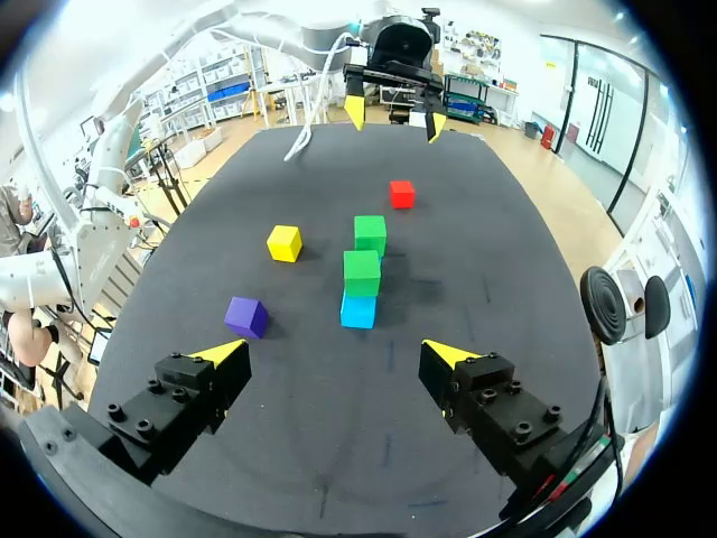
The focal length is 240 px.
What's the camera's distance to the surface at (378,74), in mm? 236mm
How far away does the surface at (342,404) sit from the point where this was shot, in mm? 176mm
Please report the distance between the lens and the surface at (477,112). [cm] 289.9cm
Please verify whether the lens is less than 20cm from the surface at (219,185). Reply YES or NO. NO
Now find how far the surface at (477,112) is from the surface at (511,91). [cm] 100.7cm
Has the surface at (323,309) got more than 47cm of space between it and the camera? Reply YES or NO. NO
